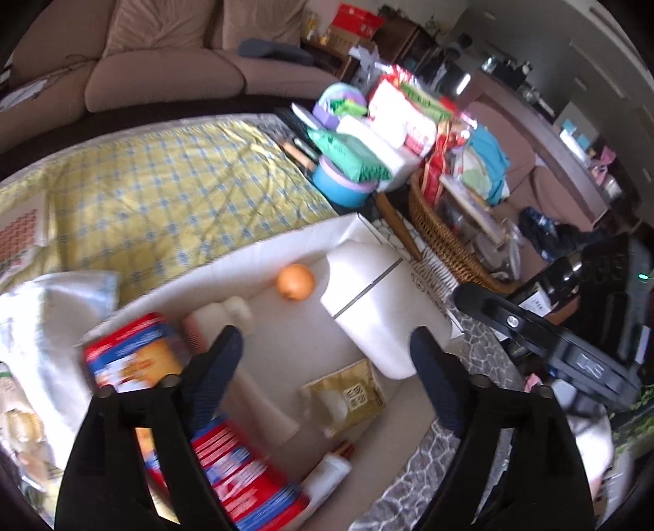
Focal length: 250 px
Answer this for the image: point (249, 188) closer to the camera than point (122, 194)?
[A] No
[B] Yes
[A]

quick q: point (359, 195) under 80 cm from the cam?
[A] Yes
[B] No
[A]

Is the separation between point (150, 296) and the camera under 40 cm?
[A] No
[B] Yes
[B]

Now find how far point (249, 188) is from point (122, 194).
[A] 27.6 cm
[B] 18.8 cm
[B]

